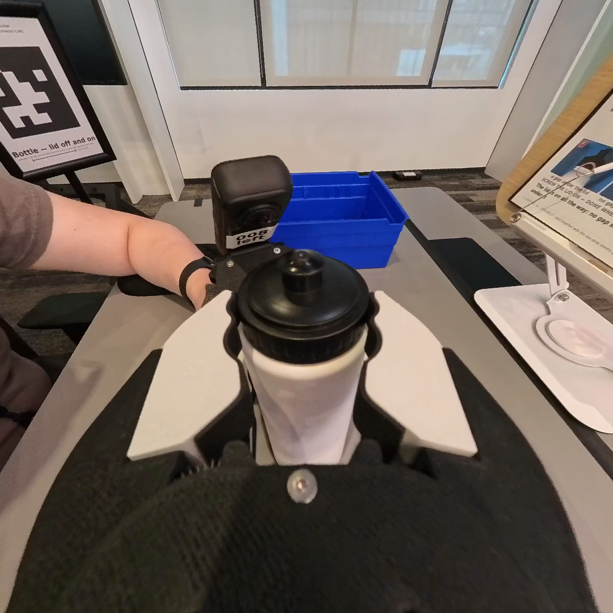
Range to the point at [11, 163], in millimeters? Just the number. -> 615
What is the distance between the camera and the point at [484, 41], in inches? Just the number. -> 89
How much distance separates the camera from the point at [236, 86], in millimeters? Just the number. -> 2240
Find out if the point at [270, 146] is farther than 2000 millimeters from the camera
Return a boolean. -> True
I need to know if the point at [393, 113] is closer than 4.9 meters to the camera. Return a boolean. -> True
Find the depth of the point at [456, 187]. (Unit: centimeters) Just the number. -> 266
